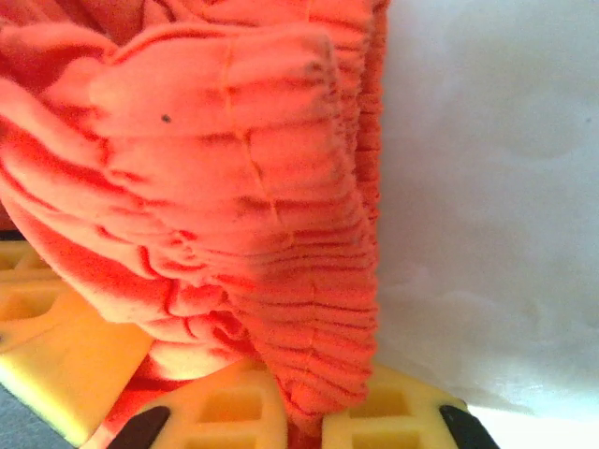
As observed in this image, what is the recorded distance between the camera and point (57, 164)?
5.5 centimetres

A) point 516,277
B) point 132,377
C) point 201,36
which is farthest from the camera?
point 132,377

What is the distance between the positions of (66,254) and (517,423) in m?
0.102

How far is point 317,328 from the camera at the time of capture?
0.064 meters

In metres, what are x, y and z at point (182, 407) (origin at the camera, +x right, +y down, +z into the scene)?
(-0.020, 0.031, 0.064)

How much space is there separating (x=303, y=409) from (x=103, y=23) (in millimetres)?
74

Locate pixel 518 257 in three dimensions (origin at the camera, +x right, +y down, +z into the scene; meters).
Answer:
(0.042, 0.006, 0.071)

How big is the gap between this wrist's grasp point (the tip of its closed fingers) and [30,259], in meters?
0.076

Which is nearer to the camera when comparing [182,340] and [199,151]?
[199,151]

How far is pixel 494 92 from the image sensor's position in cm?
6.3

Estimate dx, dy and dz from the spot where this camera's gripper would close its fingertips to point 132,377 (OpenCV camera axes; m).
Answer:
(-0.045, 0.005, 0.004)

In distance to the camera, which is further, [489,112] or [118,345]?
[118,345]

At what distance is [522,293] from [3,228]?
0.136 meters

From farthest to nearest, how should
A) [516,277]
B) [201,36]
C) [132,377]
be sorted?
[132,377]
[516,277]
[201,36]

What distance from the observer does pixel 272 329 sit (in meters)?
0.066

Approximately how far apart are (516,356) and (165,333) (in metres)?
0.076

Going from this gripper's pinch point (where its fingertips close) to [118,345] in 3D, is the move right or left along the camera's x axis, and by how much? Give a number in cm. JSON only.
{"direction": "left", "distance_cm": 4.4}

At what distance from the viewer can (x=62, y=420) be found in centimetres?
7.8

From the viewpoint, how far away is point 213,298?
0.074m

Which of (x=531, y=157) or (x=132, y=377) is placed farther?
(x=132, y=377)

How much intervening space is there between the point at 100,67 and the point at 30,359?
0.195 feet

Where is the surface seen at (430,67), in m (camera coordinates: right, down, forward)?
(0.024, -0.029, 0.066)

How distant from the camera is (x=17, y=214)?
0.062m

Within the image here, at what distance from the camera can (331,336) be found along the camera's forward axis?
2.51 inches

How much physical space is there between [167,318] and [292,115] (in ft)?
0.175

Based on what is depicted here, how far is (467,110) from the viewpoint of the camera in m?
0.066
